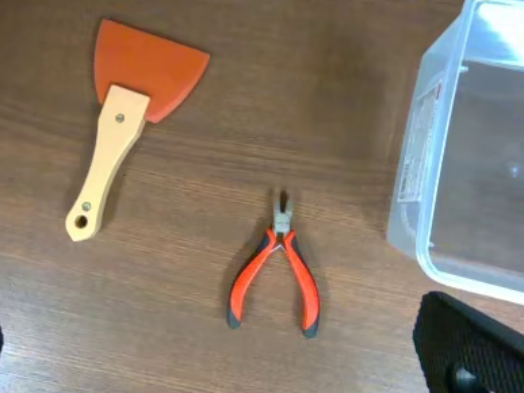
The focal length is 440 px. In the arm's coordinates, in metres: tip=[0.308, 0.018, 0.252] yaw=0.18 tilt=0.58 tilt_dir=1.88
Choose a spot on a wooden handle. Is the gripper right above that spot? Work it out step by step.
Wooden handle: pixel (123, 109)
Where the gripper would land: (236, 241)
Offset right in the image: about -0.092 m
Offset up in the image: about 0.105 m
Image right, in the arm's axes = (cos(yaw), sin(yaw)) = (cos(0.18), sin(0.18)) = (0.984, 0.179)
Image up, in the arm's axes = (-sin(yaw), cos(yaw)) = (-0.179, 0.984)
Move = offset right * image right + offset up * image up = -0.092 * (0.984, 0.179) + 0.105 * (-0.179, 0.984) = (-0.109, 0.087) m
Target = tip + move = (0.308, 0.018) + (-0.109, 0.087) = (0.199, 0.105) m
Length of the move = sqrt((-0.109)^2 + 0.087^2) = 0.139 m
Lined up (within 0.02 m)? 0.139 >= 0.02, so no
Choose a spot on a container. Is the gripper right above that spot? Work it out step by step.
Container: pixel (517, 203)
Where the gripper would land: (236, 241)
Offset right in the image: about 0.220 m
Offset up in the image: about 0.031 m
Image right, in the arm's axes = (cos(yaw), sin(yaw)) = (cos(0.18), sin(0.18)) = (0.984, 0.179)
Image up, in the arm's axes = (-sin(yaw), cos(yaw)) = (-0.179, 0.984)
Move = offset right * image right + offset up * image up = 0.220 * (0.984, 0.179) + 0.031 * (-0.179, 0.984) = (0.211, 0.070) m
Target = tip + move = (0.308, 0.018) + (0.211, 0.070) = (0.519, 0.088) m
Length of the move = sqrt(0.211^2 + 0.070^2) = 0.222 m
Lined up (within 0.02 m)? 0.222 >= 0.02, so no
